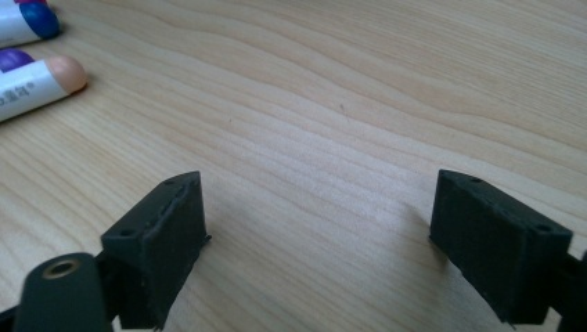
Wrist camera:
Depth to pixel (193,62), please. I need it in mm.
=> approx. 140 millimetres
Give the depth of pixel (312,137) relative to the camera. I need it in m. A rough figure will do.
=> approx. 0.12 metres
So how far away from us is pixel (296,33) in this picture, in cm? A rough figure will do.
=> approx. 15 centimetres
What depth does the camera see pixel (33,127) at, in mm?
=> approx. 122 millimetres
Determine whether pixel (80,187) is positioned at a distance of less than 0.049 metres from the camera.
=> no
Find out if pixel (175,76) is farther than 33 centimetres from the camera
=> no
